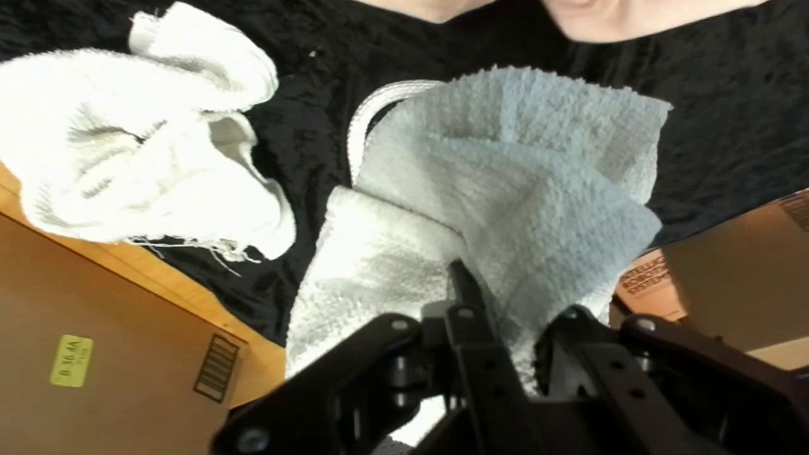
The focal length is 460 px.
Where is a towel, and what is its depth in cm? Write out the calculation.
Position in the image: (537, 183)
Edge pixels: (326, 216), (649, 243)
Size in pixels = sqrt((649 - 326)^2 + (243 - 216)^2) = 324 px
True size: about 11.2 cm
Depth = focal length * true size / size in pixels = 460 * 11.2 / 324 = 15.9 cm
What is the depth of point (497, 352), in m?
0.102
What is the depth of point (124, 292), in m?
0.508
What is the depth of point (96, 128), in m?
0.344
